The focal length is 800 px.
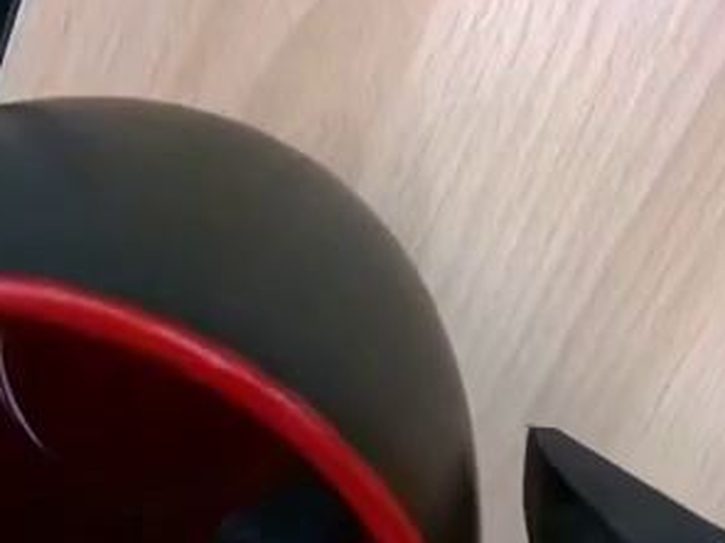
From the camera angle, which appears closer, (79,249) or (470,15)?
(79,249)

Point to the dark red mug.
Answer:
(35, 490)

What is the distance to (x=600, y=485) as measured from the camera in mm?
84

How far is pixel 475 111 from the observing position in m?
0.162

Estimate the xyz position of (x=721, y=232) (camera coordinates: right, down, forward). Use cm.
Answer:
(7.8, -0.8, 17.2)

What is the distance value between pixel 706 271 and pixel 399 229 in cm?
6.9

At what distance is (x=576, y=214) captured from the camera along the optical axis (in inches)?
6.64

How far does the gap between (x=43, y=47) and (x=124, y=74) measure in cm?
1.5

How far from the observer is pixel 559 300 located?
17.3 centimetres

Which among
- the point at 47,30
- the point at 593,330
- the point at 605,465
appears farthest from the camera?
the point at 593,330

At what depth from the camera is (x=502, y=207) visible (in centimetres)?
16.7

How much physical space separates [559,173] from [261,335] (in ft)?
0.372

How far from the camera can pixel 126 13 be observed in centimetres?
15.4

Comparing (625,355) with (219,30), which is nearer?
(219,30)

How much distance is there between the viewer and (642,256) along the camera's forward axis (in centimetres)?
17.2

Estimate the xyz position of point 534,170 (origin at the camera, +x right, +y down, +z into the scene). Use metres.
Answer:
(0.036, -0.021, 0.166)

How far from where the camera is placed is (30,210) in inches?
2.80
